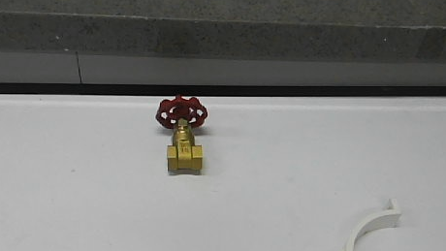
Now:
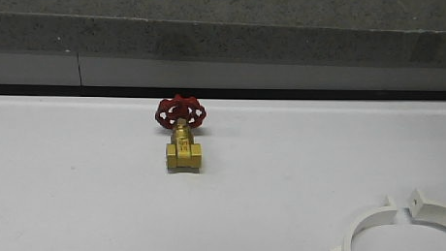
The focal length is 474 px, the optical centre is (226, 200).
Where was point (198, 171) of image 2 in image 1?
[199, 172]
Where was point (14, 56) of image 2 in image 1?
[12, 55]
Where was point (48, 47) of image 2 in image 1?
[47, 46]
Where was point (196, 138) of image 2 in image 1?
[197, 138]
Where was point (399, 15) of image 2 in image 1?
[406, 10]
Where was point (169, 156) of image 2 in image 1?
[169, 158]
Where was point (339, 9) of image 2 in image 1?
[344, 4]
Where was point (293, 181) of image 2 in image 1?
[295, 183]
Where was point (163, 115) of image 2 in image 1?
[164, 115]
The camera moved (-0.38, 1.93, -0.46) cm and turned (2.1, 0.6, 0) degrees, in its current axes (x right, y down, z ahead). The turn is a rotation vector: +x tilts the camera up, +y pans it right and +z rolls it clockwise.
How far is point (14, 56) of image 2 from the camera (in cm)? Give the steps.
Same point in image 1: (12, 55)
Lens distortion: small
Without the rotation = (12, 55) rotated by (-2.1, -0.6, 0) degrees = (8, 73)
Disparity in y = 73 - 56 = 17 px
Pixels from centre = 73 - 200 = -127 px
Depth = (focal length * move down - pixels from centre * move ahead) / disparity = (474 * 1.93 - (-127) * (-0.46)) / 17 = (914.82 - 58.42) / 17 = 856.4 / 17 = 50.4 cm
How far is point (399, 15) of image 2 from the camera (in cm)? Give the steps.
Same point in image 1: (406, 10)
Lens distortion: small
Without the rotation = (406, 10) rotated by (-2.1, -0.6, 0) degrees = (398, 31)
Disparity in y = 31 - 15 = 16 px
Pixels from centre = 31 - 200 = -169 px
Depth = (focal length * move down - pixels from centre * move ahead) / disparity = (474 * 1.93 - (-169) * (-0.46)) / 16 = (914.82 - 77.74) / 16 = 837.08 / 16 = 52.3 cm
